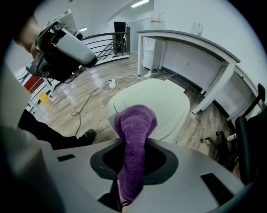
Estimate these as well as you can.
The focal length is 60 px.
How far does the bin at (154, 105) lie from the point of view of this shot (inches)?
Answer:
6.5 inches
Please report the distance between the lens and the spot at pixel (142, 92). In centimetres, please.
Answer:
20.0 centimetres
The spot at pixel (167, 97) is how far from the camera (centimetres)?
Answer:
18.9 centimetres
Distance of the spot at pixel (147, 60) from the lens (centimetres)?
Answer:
123.0 centimetres
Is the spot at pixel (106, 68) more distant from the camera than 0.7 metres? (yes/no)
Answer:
Yes
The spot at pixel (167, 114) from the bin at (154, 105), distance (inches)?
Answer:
1.6 inches
